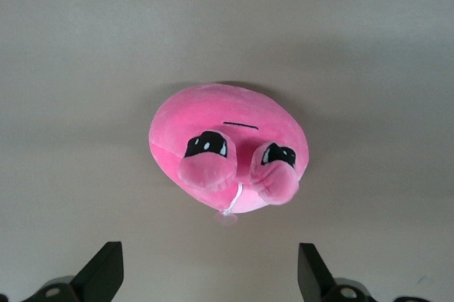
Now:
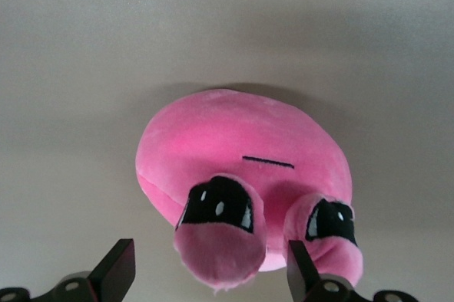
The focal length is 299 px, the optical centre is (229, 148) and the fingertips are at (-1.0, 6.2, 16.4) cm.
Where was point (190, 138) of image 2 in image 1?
[188, 112]
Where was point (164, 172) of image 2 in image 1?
[170, 138]
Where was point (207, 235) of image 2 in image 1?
[199, 159]
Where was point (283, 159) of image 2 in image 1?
[251, 123]
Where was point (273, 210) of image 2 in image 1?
[243, 155]
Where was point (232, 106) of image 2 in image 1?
[216, 91]
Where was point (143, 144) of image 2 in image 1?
[154, 122]
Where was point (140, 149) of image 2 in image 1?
[153, 126]
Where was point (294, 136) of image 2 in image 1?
[259, 109]
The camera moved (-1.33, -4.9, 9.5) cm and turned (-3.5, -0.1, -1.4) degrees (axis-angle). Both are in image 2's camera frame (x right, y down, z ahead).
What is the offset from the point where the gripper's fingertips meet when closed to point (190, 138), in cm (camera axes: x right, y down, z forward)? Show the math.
Same point in image 1: (188, 112)
Lens distortion: small
Corrected for the turn = (188, 112) rotated by (3.5, 0.1, 1.4) degrees = (189, 92)
Shift in y = 92 − 138 = -46 px
Pixels from centre = 92 − 148 = -56 px
Depth = (focal length × move down − pixels from centre × move ahead) ÷ shift = (299 × (-4.9) − (-56) × 9.5) ÷ (-46) = (-1465.1 − (-532)) ÷ (-46) = -933.1 ÷ (-46) = 20.3 cm
Right of the camera = (x − centre x) × depth ÷ focal length = (190 − 229) × 20.3 ÷ 299 = -2.6 cm
Down from the camera = (y − centre y) × depth ÷ focal length = (138 − 148) × 20.3 ÷ 299 = -0.7 cm
Offset = (right, down, depth) − fingertips = (-2.6, -0.7, 20.3) − (-1.0, 6.2, 16.4) = (-1.6, -6.9, 3.9) cm
Between the fingers? no
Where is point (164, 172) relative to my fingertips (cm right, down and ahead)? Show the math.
Same point in image 1: (170, 138)
Lens distortion: small
Corrected for the turn = (170, 138) rotated by (3.5, 0.1, 1.4) degrees = (171, 118)
Shift in y = 118 − 172 = -54 px
Pixels from centre = 118 − 148 = -30 px
Depth = (focal length × move down − pixels from centre × move ahead) ÷ shift = (299 × (-4.9) − (-30) × 9.5) ÷ (-54) = (-1465.1 − (-285)) ÷ (-54) = -1180.1 ÷ (-54) = 21.9 cm
Right of the camera = (x − centre x) × depth ÷ focal length = (164 − 229) × 21.9 ÷ 299 = -4.8 cm
Down from the camera = (y − centre y) × depth ÷ focal length = (172 − 148) × 21.9 ÷ 299 = 1.8 cm
Offset = (right, down, depth) − fingertips = (-4.8, 1.8, 21.9) − (-1.0, 6.2, 16.4) = (-3.8, -4.4, 5.5) cm
Between the fingers? no
